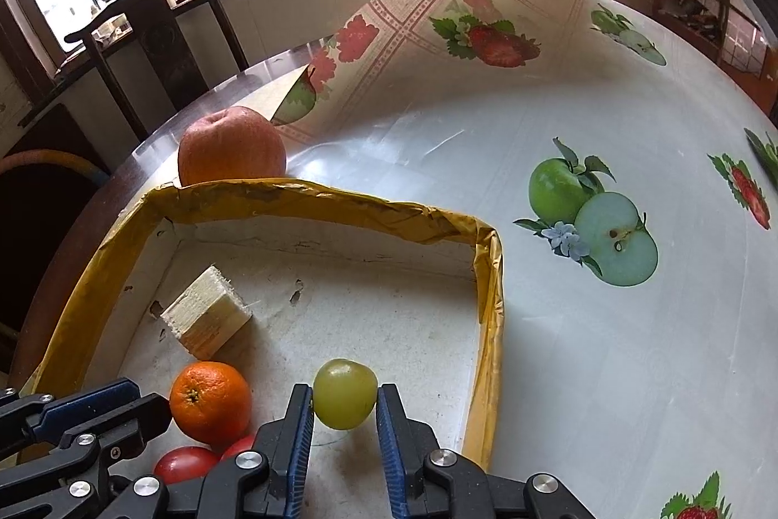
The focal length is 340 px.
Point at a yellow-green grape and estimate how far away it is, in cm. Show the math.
Pixel: (343, 386)
Opposite edges: (345, 359), (345, 429)
Size in the image = 429 - 359 = 70 px
Physical size ≈ 2.5 cm
Distance = focal length × physical size / size in the image = 340 × 2.5 / 70 = 12.1 cm
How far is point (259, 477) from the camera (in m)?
0.073
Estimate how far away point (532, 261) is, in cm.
15.1
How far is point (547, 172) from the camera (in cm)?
16.4
